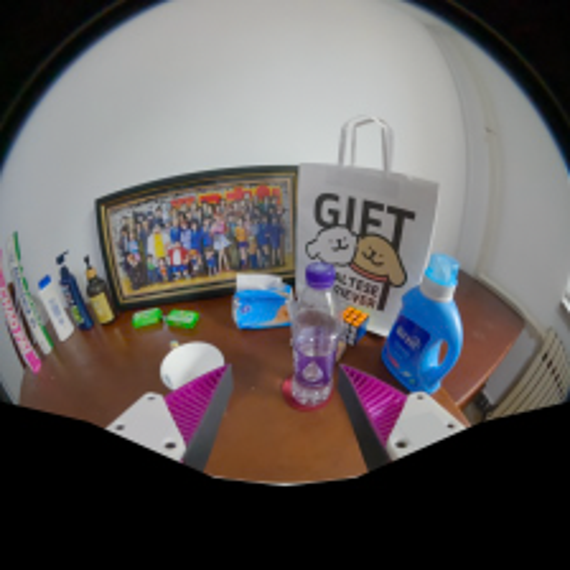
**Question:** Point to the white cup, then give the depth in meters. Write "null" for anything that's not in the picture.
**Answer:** x=187, y=367, 0.29 meters

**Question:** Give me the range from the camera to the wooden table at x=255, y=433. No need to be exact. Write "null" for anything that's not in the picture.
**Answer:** The wooden table at x=255, y=433 sits about 0.28 meters away.

